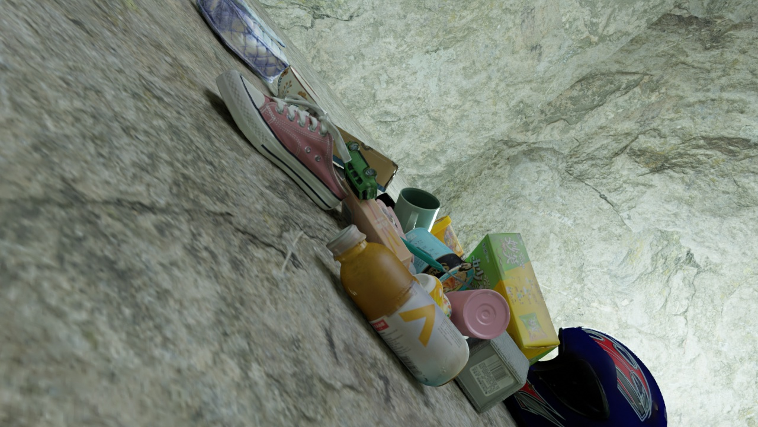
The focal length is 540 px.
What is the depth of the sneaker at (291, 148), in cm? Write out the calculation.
Edges: (218, 75), (347, 192)
True size across the view ≈ 22.2 cm
Size in the image = sqrt((347 - 218)^2 + (192 - 75)^2) = 174 px
Distance from the camera = focal length * true size / size in the image = 540 * 22.2 / 174 = 68.9 cm
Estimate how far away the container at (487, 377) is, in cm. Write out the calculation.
Edges: (458, 386), (517, 345)
True size across the view ≈ 10.2 cm
Size in the image = sqrt((517 - 458)^2 + (386 - 345)^2) = 72 px
Distance from the camera = focal length * true size / size in the image = 540 * 10.2 / 72 = 76.5 cm
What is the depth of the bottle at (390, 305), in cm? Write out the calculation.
Edges: (339, 233), (457, 376)
True size across the view ≈ 19.5 cm
Size in the image = sqrt((457 - 339)^2 + (376 - 233)^2) = 185 px
Distance from the camera = focal length * true size / size in the image = 540 * 19.5 / 185 = 56.9 cm
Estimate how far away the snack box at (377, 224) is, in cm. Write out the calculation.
Edges: (346, 197), (412, 261)
True size across the view ≈ 13.2 cm
Size in the image = sqrt((412 - 346)^2 + (261 - 197)^2) = 92 px
Distance from the camera = focal length * true size / size in the image = 540 * 13.2 / 92 = 77.5 cm
